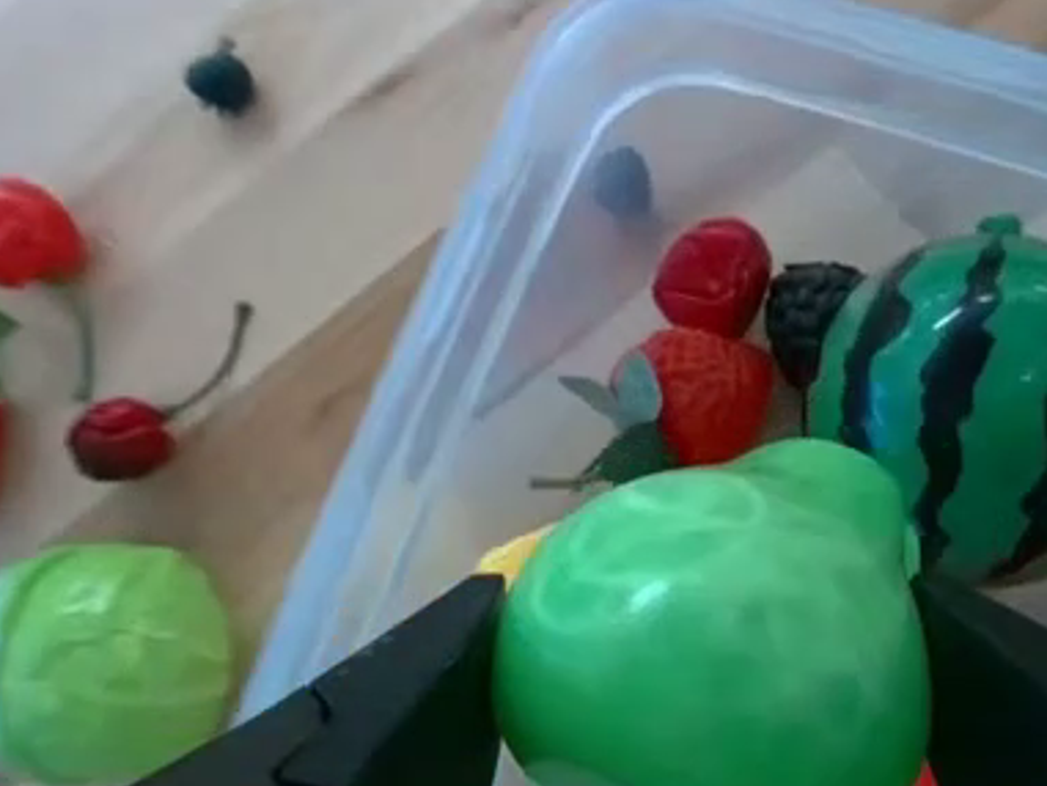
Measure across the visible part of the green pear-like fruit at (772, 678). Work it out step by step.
Physical size ≈ 4.3 cm
Edge pixels: (508, 746), (921, 640)
Apparent size = √((921 − 508)² + (746 − 640)²) = 426 px
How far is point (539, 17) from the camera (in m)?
0.226
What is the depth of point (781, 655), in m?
0.081
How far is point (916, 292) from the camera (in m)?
0.130
